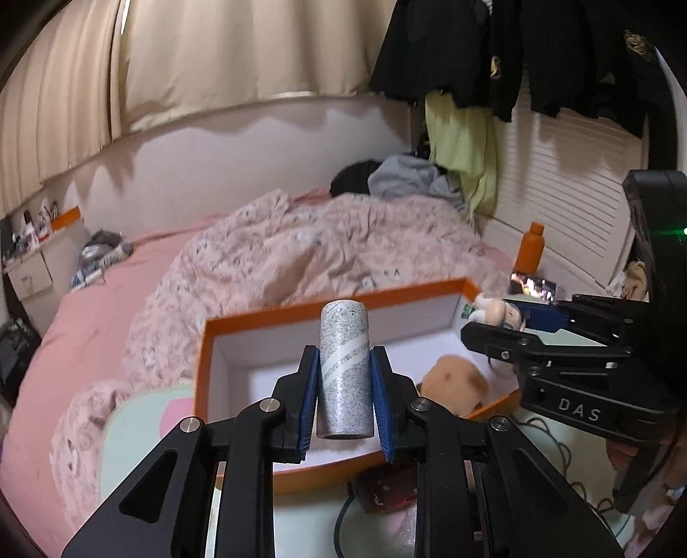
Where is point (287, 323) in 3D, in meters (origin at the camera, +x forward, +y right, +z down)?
(0.209, -0.043, 0.029)

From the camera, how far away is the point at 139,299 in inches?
26.95

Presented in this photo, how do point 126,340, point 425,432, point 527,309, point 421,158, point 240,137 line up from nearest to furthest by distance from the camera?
point 425,432 → point 527,309 → point 126,340 → point 240,137 → point 421,158

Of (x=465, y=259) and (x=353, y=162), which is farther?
(x=353, y=162)

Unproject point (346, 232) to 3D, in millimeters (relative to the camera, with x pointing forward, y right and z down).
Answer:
(843, 15, -179)

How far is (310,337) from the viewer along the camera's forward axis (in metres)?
0.223

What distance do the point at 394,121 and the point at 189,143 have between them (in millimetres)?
1038

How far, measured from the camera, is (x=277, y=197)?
1.040 m

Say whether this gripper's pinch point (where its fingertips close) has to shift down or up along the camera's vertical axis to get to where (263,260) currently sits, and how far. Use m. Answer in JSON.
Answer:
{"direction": "up", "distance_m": 0.092}

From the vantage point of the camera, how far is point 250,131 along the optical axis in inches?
39.85

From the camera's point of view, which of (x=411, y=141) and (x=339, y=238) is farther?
(x=411, y=141)

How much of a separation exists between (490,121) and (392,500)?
109.3cm

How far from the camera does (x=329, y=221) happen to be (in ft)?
2.780

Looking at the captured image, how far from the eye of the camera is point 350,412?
90mm

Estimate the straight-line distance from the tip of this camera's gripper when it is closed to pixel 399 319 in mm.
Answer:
124

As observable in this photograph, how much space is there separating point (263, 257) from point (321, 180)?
83.4 centimetres

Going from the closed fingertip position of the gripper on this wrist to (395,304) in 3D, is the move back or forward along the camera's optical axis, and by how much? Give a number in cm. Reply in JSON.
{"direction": "forward", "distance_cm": 10.0}

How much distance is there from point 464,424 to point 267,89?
1281 millimetres

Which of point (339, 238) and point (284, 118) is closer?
point (339, 238)

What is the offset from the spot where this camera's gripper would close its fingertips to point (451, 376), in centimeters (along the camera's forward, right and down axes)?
(5.9, 8.8, 3.6)

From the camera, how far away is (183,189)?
41.05 inches

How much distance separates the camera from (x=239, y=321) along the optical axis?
195mm

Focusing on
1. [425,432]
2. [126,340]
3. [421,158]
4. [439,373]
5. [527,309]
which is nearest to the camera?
[425,432]

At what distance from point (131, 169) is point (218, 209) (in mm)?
536

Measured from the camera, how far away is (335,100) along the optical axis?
1041 millimetres

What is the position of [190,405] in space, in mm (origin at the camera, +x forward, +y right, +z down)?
(193, -137, 107)

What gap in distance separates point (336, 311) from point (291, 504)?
0.141 meters
